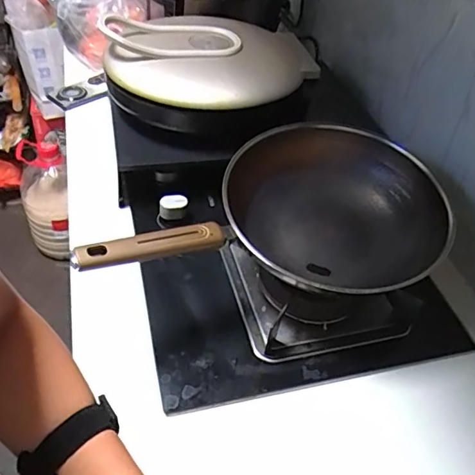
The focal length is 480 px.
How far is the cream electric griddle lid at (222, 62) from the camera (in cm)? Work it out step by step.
Endpoints: (103, 62), (319, 66)
Real size ≈ 37.1 cm
Size in the image = √((319 - 103)² + (66 - 62)²) = 216 px
Depth = focal length × real size / size in the image = 480 × 37.1 / 216 = 82.4 cm
